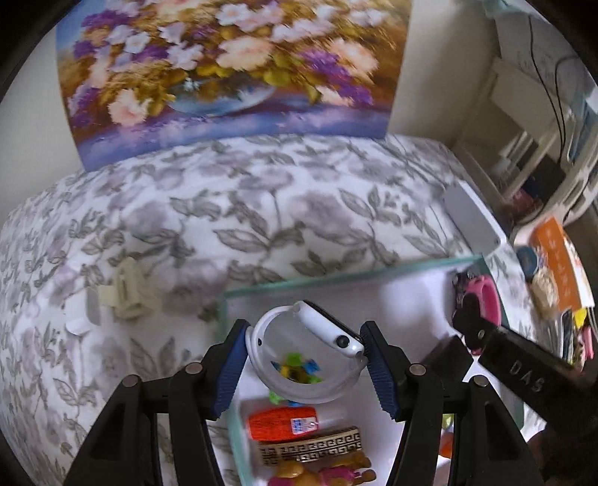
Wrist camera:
Which of these two is further from the camera: the point at (116, 286), the white watch at (325, 329)? The point at (116, 286)
Hey, which is nearer the camera, the tray at (336, 278) or the point at (134, 181)? The tray at (336, 278)
Does the point at (269, 273) or the point at (387, 354) sit farther from the camera? The point at (269, 273)
Tell me how far into the scene the point at (421, 369) sits, measured from the camera. Roughly is fine. About 0.07 m
How much distance separates the camera from the point at (220, 360)? Roughly is fine. About 0.08 m
distance camera the point at (219, 395)
Roughly is fine. About 0.07 m
